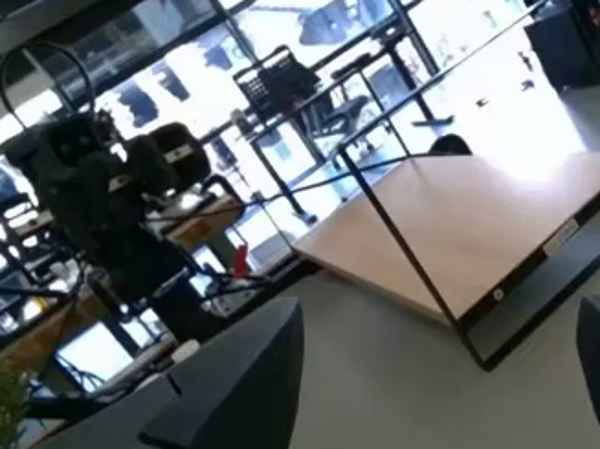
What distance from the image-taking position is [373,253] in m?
0.51

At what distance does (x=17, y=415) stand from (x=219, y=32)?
2.44 meters

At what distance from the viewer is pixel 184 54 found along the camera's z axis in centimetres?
272.4

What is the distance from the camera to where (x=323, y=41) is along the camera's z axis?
9.186 ft

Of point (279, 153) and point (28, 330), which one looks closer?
point (28, 330)

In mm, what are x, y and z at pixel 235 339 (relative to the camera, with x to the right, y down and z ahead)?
(-9, 17, 91)

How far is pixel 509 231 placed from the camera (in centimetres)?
39.2

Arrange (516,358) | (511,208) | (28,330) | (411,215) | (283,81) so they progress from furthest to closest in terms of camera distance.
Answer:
(283,81), (28,330), (411,215), (511,208), (516,358)

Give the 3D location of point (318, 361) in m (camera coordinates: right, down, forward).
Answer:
(0.017, 0.111, 0.500)

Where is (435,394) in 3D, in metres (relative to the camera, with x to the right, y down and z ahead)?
(0.084, 0.106, 0.370)

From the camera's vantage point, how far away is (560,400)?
0.29 metres

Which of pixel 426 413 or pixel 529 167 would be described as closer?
pixel 426 413

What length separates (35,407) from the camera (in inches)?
24.53

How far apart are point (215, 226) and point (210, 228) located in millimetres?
15

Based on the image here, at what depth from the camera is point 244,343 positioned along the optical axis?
8.9cm

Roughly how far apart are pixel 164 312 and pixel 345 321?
268mm

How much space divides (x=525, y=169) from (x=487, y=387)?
0.20 meters

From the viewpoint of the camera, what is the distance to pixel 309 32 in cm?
278.7

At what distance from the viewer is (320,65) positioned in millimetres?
2810

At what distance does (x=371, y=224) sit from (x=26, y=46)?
241.3cm

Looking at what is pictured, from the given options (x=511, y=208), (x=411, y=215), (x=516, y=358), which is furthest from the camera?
(x=411, y=215)

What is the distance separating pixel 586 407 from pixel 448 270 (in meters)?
0.14

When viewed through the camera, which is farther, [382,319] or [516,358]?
[382,319]
